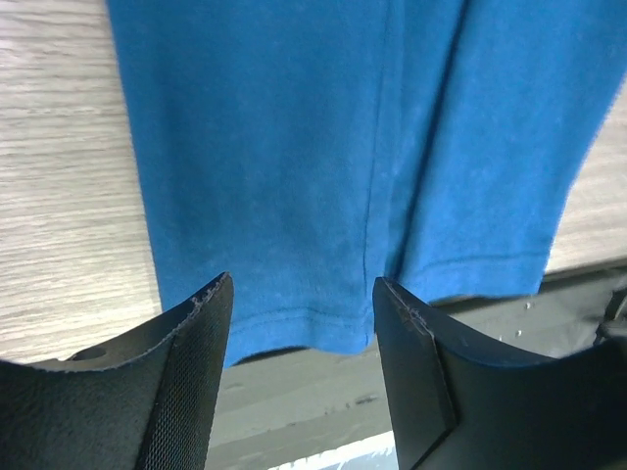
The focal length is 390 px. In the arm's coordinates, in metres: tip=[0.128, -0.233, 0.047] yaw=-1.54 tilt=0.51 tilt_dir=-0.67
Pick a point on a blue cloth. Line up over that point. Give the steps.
Blue cloth: at (329, 146)
Spot straight below the gripper: (282, 246)
Error right in the image ~ 0.021 m
Error up in the image ~ 0.045 m
Image right, in the arm's axes = (cos(yaw), sin(yaw)) = (cos(-1.54), sin(-1.54)) = (0.031, -1.000)
Image up, in the arm's axes = (-sin(yaw), cos(yaw)) = (1.000, 0.031)
Move = error right * image right + error up * image up = 0.021 * (0.031, -1.000) + 0.045 * (1.000, 0.031) = (0.046, -0.020) m
Target = tip + move = (0.128, -0.233) + (0.046, -0.020) = (0.174, -0.253) m
Length of the move = sqrt(0.046**2 + (-0.020)**2) = 0.050 m
Already lined up (within 0.02 m)? 0.050 >= 0.02, so no
